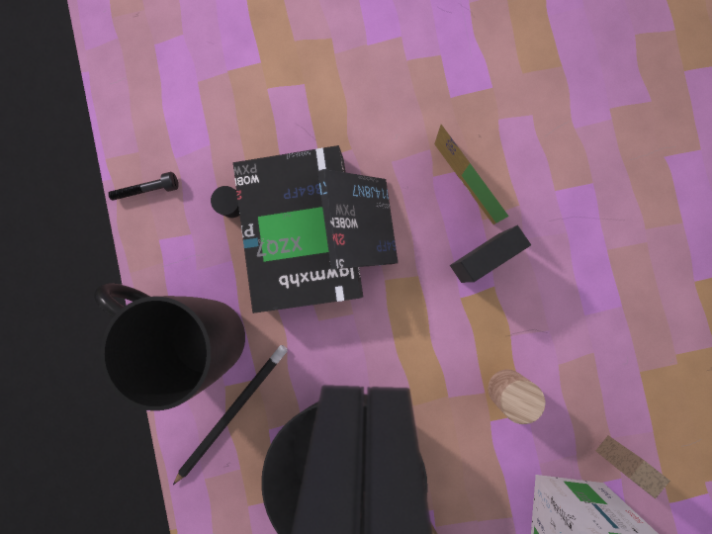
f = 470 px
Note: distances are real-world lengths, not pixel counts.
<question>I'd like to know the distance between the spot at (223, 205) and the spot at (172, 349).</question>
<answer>Approximately 5 inches</answer>
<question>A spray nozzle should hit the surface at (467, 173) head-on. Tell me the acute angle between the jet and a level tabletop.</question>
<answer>Approximately 0°</answer>
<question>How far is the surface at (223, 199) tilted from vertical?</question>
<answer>Approximately 90°</answer>
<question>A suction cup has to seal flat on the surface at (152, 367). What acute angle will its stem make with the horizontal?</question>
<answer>Approximately 4°</answer>
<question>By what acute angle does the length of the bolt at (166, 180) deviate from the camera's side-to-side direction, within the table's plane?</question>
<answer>Approximately 13°</answer>
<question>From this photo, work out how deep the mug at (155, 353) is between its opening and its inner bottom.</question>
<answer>Approximately 3 inches</answer>
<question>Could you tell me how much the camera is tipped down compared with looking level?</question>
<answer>Approximately 86°</answer>
